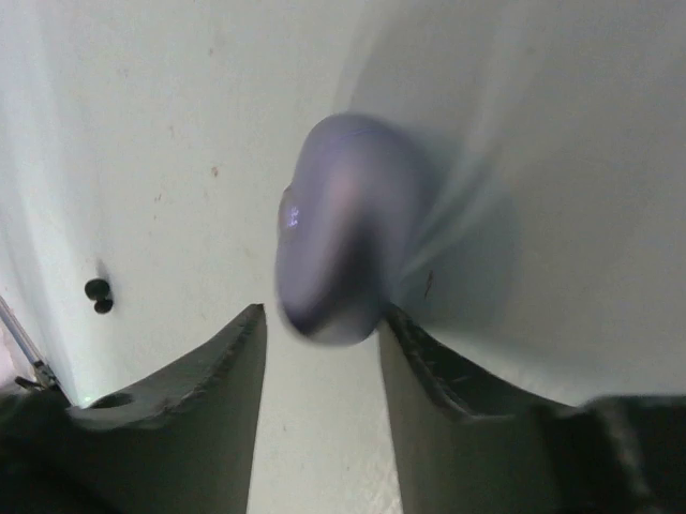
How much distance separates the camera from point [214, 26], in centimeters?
16.2cm
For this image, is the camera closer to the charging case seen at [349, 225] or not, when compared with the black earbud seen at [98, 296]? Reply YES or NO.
YES
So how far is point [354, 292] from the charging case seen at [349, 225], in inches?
0.8in
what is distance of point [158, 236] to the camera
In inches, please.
9.7in
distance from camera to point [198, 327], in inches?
9.8in
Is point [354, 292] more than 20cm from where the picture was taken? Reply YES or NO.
NO
